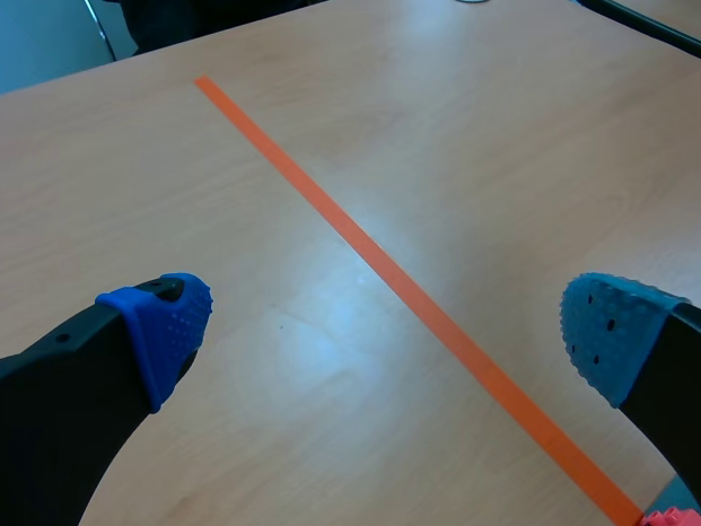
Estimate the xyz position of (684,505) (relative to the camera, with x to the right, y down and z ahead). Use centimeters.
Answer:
(20.3, 14.8, 26.4)

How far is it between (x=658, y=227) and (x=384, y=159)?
0.847 ft

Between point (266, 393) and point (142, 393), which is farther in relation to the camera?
point (266, 393)

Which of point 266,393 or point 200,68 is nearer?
point 266,393

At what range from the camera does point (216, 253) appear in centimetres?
37.1

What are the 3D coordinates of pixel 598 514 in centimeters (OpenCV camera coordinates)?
(15.1, 15.3, 26.3)

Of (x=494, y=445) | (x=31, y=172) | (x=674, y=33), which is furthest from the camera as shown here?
(x=674, y=33)

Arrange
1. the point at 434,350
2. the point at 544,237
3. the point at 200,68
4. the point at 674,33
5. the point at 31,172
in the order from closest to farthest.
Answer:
the point at 434,350
the point at 544,237
the point at 31,172
the point at 200,68
the point at 674,33

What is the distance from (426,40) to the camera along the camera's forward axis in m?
0.571

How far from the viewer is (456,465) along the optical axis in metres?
0.278

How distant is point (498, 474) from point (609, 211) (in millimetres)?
267

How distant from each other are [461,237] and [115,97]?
1.335 feet

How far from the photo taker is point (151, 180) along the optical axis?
41.9cm

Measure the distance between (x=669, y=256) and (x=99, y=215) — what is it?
49.9 centimetres

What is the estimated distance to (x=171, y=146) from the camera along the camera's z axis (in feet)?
1.468

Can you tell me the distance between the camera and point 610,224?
1.307ft

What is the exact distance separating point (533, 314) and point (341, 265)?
0.156 metres

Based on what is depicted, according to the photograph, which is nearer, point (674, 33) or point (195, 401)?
point (195, 401)

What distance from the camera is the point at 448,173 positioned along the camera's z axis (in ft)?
1.414

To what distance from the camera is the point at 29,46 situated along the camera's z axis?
92.7 centimetres

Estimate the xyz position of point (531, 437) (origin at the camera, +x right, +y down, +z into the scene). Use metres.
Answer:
(0.119, 0.115, 0.289)

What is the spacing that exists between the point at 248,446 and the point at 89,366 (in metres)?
0.231

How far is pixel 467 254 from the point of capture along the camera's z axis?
37.5cm
